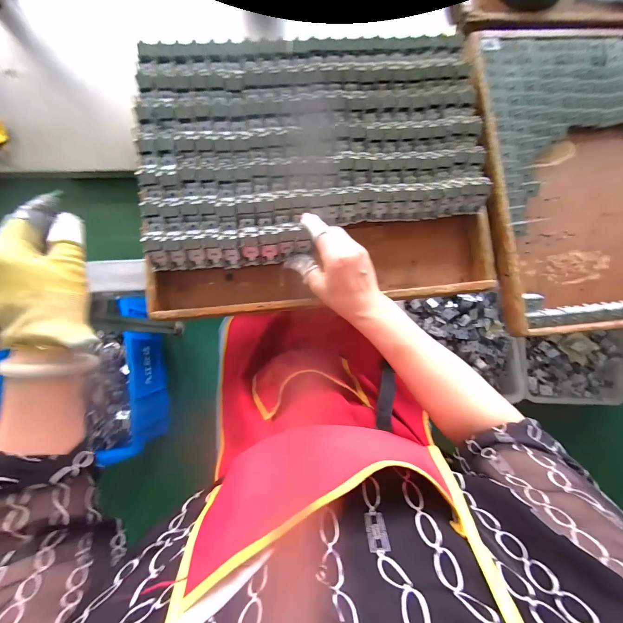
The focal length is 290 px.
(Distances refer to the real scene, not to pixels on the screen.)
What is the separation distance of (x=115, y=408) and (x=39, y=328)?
0.82m

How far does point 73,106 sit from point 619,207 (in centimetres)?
93.6

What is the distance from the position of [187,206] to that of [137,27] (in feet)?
1.53

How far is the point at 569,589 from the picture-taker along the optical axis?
15.8 cm

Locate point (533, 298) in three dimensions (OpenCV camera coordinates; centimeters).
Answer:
(32.8, -1.9, 42.2)

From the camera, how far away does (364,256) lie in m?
0.34

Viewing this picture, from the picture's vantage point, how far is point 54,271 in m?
0.26

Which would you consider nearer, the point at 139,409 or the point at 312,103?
the point at 312,103

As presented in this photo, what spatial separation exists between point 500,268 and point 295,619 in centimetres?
47.7

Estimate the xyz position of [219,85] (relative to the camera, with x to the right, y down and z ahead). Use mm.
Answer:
(-127, -313, 394)

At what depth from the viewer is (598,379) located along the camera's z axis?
3.081 feet

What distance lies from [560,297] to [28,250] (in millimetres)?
688

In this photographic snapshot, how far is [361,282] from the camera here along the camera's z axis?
34.0 cm

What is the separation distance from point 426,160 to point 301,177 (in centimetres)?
17.6

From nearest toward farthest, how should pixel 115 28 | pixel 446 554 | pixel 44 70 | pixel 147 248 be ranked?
1. pixel 446 554
2. pixel 147 248
3. pixel 44 70
4. pixel 115 28

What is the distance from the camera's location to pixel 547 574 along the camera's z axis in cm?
17.0

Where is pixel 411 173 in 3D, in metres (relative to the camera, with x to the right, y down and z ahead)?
(0.142, -0.197, 0.406)

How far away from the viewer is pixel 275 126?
40.7 cm

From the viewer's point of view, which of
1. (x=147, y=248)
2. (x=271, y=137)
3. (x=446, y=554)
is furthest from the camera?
(x=271, y=137)

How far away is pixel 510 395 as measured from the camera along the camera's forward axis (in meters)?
0.95

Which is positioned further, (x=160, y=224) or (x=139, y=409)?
(x=139, y=409)

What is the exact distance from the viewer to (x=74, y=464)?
28.2cm
